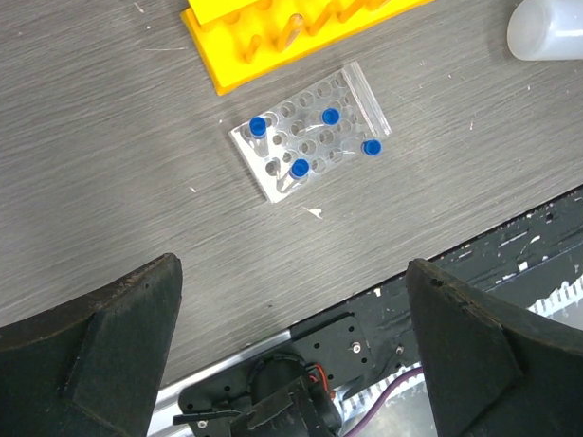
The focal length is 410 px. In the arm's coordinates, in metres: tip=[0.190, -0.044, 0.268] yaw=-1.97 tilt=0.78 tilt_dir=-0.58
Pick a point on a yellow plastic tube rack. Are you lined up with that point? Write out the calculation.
Yellow plastic tube rack: pixel (259, 25)
Spot straight below the gripper: (249, 203)
Offset right in the image ≈ 0.009 m
Offset up in the image ≈ 0.162 m
Image right, in the arm's axes = (cos(yaw), sin(yaw)) = (cos(-1.97), sin(-1.97)) = (-0.389, -0.921)
Image up, in the arm's axes = (-sin(yaw), cos(yaw)) = (0.921, -0.389)
Move = offset right * image right + offset up * image up = 0.009 * (-0.389, -0.921) + 0.162 * (0.921, -0.389) = (0.146, -0.071) m
Target = tip + move = (0.190, -0.044) + (0.146, -0.071) = (0.336, -0.115) m
Distance to move = sqrt(0.146^2 + (-0.071)^2) = 0.162 m
Lined up (within 0.02 m)? 0.162 >= 0.02, so no
